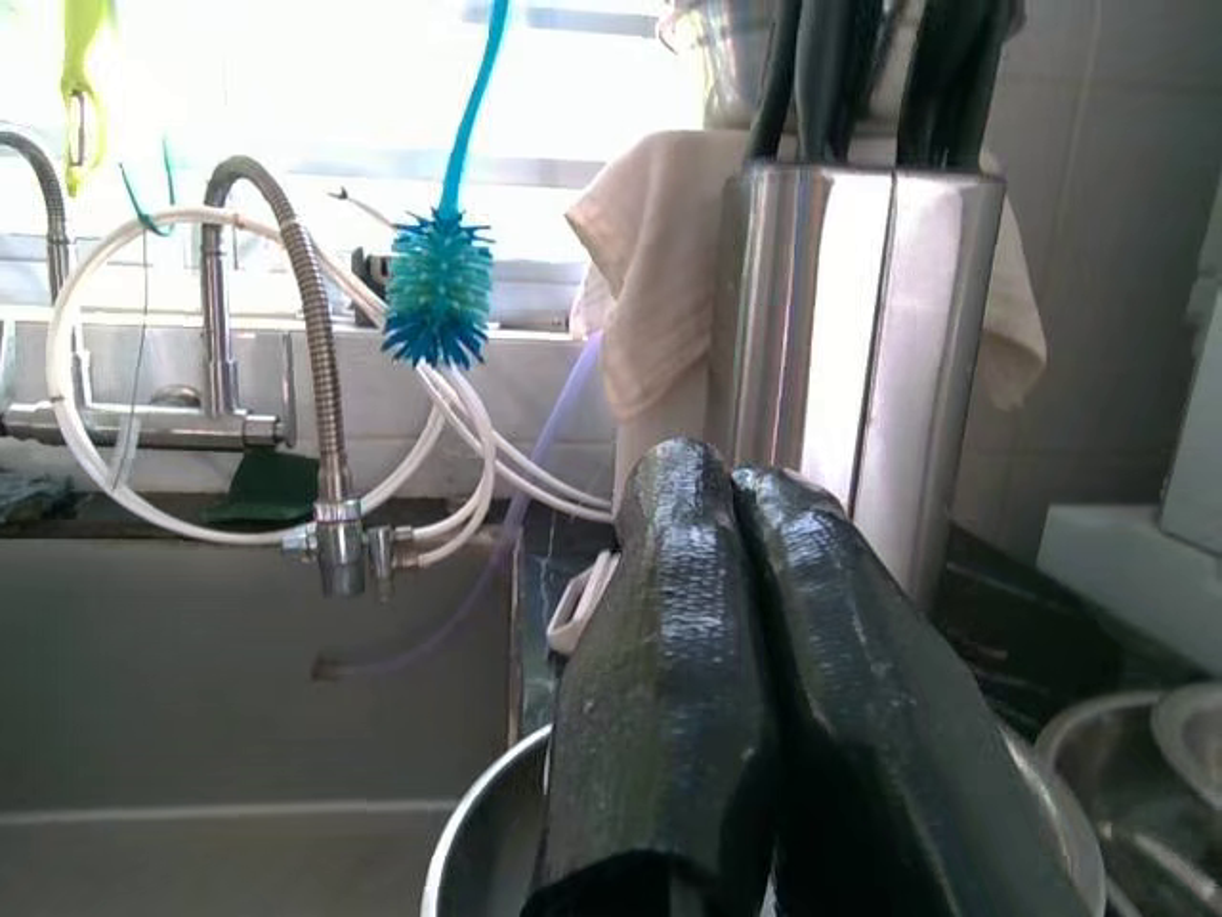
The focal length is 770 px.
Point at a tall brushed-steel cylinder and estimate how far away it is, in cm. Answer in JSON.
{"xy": [854, 268], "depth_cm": 31.7}
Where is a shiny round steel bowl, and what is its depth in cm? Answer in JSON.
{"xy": [482, 868], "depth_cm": 20.8}
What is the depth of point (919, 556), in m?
0.354
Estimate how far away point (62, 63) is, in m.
0.498
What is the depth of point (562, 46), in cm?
55.5
